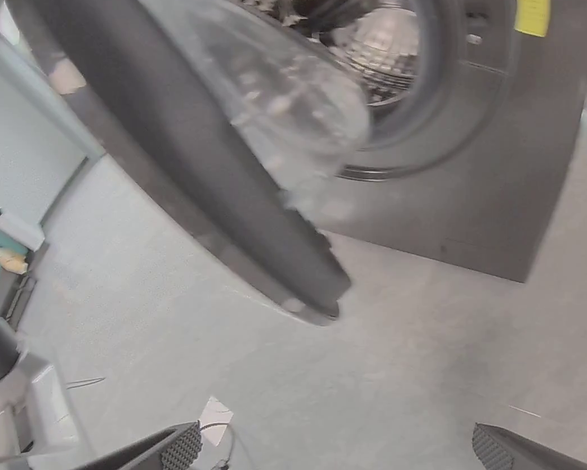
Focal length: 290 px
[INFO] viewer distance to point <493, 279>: 49 centimeters
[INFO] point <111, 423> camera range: 78 centimeters
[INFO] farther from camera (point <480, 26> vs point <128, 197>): Point <128, 197>
